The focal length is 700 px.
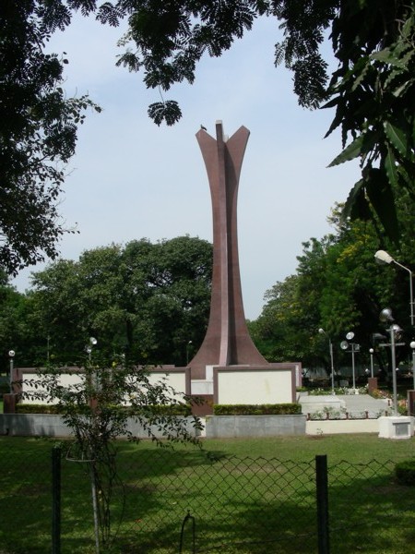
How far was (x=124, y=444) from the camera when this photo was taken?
15766mm

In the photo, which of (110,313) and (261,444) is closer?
(261,444)

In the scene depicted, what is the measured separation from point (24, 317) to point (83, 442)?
46.1m

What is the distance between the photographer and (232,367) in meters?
18.2

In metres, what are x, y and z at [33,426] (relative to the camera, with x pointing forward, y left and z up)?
(18.73, 4.62, -3.96)

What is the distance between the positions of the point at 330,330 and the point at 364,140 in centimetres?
3120

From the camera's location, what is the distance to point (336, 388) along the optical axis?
41281 mm

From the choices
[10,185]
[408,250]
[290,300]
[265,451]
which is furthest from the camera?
[290,300]

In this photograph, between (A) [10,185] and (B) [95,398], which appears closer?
(B) [95,398]

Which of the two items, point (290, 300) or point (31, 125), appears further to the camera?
point (290, 300)

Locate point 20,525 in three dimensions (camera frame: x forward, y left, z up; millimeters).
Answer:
(7430, 1969, -2621)

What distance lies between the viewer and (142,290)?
44.9m

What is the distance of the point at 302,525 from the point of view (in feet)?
23.1

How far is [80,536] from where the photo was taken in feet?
22.2

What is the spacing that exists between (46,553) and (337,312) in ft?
92.9

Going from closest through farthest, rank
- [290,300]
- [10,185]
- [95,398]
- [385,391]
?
1. [95,398]
2. [10,185]
3. [385,391]
4. [290,300]

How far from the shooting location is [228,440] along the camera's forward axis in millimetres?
16094

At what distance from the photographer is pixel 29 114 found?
690 cm

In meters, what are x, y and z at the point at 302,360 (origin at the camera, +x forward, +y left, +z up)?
(54.69, -7.34, -6.48)

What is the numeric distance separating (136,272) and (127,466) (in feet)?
109

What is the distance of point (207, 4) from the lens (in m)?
6.01

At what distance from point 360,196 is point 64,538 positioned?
16.1 feet

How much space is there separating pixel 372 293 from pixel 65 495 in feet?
87.1
